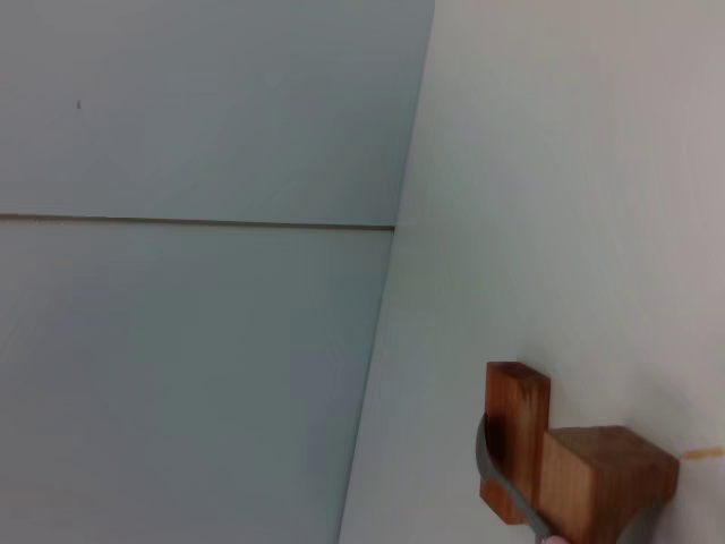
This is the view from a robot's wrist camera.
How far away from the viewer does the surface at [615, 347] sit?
24.0cm
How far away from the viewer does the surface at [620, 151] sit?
24.1cm
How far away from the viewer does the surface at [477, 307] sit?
36.2cm
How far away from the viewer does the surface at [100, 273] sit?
49.0cm
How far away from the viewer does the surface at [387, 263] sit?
54.0cm
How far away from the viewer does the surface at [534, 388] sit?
28.1cm
